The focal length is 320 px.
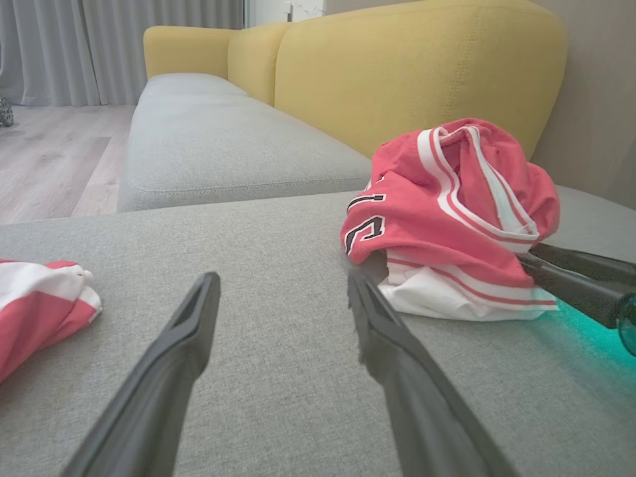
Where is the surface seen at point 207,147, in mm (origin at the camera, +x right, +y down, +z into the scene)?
(-227, -188, 656)

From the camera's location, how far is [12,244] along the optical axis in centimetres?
28.8

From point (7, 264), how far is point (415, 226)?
0.885 ft

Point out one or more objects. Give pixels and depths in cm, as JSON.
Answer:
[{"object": "yellow backrest", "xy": [421, 66], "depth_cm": 68.1}]

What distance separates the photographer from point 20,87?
2686 mm

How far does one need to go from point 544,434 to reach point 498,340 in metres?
0.065

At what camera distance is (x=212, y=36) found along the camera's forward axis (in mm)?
2393

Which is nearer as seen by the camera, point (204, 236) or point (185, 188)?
point (204, 236)

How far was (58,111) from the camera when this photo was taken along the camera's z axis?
264.7cm

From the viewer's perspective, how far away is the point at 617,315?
20.1 centimetres

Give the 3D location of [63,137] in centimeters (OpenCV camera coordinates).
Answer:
(-164.1, -66.3, 192.8)

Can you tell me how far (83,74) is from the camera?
285.0 cm

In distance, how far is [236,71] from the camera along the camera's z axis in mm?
2176

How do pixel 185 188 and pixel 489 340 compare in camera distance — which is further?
pixel 185 188

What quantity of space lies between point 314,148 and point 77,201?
1.015m

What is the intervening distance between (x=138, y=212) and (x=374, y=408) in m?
0.340

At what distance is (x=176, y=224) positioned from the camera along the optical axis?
34.2 centimetres

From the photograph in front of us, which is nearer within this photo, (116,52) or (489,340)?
(489,340)
